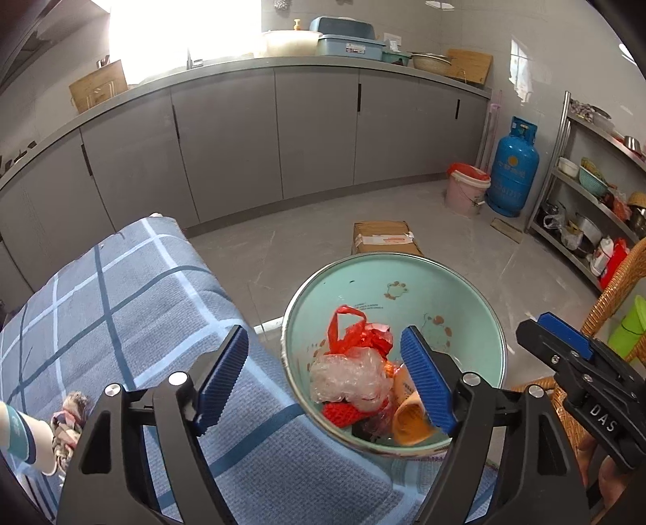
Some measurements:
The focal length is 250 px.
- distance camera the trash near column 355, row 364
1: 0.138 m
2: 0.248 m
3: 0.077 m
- 2
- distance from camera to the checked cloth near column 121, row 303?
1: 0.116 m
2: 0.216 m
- 2
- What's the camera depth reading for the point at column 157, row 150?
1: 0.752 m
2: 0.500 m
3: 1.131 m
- 1
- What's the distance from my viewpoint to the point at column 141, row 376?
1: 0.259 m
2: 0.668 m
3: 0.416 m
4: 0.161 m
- 4
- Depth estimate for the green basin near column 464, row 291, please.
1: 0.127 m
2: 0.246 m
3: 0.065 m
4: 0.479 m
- 2
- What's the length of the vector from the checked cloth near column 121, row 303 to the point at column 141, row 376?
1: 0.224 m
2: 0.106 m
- 2
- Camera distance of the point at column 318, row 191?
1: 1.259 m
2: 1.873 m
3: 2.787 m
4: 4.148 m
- 1
